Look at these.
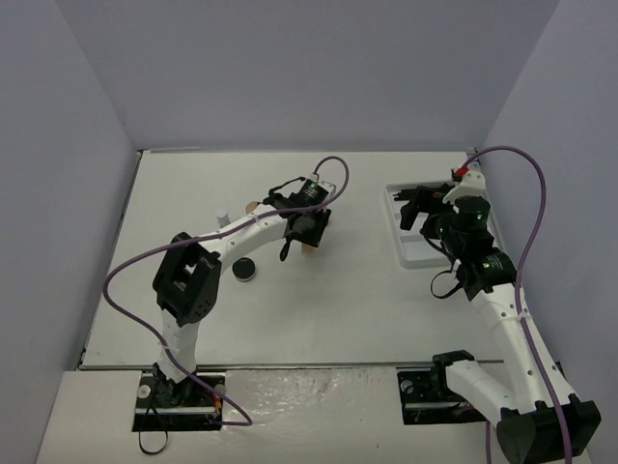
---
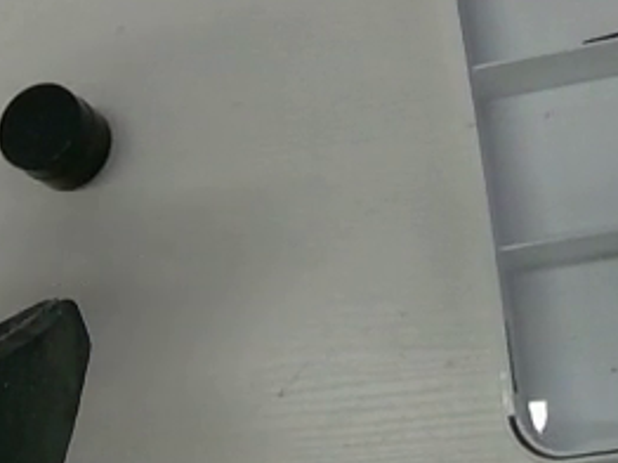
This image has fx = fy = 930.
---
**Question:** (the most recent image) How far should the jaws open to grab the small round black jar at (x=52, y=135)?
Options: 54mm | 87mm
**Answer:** 54mm

